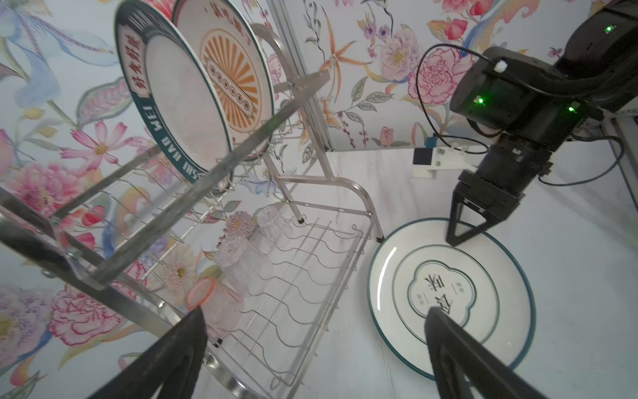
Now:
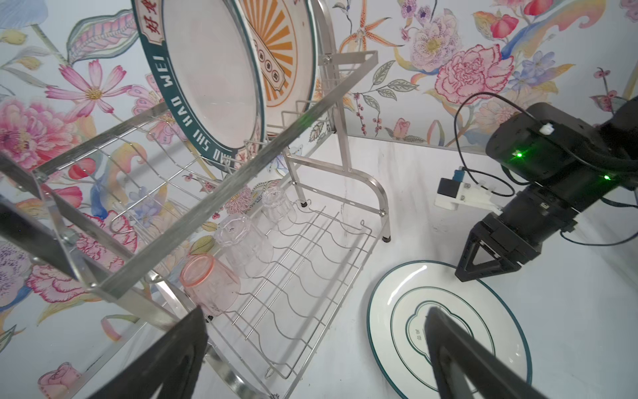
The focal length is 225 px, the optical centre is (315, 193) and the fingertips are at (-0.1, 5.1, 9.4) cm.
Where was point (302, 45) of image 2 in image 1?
[260, 75]
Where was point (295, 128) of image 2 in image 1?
[254, 142]
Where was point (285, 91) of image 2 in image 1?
[256, 116]
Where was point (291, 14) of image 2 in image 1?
[248, 53]
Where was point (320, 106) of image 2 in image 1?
[276, 119]
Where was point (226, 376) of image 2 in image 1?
[228, 383]
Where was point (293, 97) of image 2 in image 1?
[261, 119]
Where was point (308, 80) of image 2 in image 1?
[269, 102]
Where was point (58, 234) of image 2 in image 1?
[64, 251]
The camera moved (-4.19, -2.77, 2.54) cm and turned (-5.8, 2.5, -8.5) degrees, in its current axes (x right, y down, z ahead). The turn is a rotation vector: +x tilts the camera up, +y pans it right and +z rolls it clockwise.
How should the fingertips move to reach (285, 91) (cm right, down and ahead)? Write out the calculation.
Same point in image 1: (256, 116)
Lens distortion: small
Without the rotation = (256, 116) rotated by (5.8, -2.5, 8.5) degrees = (257, 79)
Disparity in x = 257 − 285 = -28 px
Pixels from centre = 257 − 315 = -58 px
Depth = (focal length × move right − pixels from centre × move ahead) ÷ disparity = (225 × (-4.19) − (-58) × 2.54) ÷ (-28) = (-942.75 − (-147.32)) ÷ (-28) = -795.43 ÷ (-28) = 28.4 cm
Right of the camera ≈ -3.8 cm
Down from the camera ≈ -12.1 cm
Offset = (right, down, depth) − fingertips = (-3.8, -12.1, 28.4) − (-0.1, 5.1, 9.4) = (-3.7, -17.2, 19.0) cm
Between the fingers? no
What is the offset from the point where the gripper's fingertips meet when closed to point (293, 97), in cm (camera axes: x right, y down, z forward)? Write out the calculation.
Same point in image 1: (261, 119)
Lens distortion: small
Without the rotation = (261, 119) rotated by (5.8, -2.5, 8.5) degrees = (262, 83)
Disparity in x = 262 − 293 = -31 px
Pixels from centre = 262 − 315 = -53 px
Depth = (focal length × move right − pixels from centre × move ahead) ÷ disparity = (225 × (-4.19) − (-53) × 2.54) ÷ (-31) = (-942.75 − (-134.62)) ÷ (-31) = -808.13 ÷ (-31) = 26.1 cm
Right of the camera ≈ -2.5 cm
Down from the camera ≈ -10.4 cm
Offset = (right, down, depth) − fingertips = (-2.5, -10.4, 26.1) − (-0.1, 5.1, 9.4) = (-2.4, -15.5, 16.7) cm
Between the fingers? no
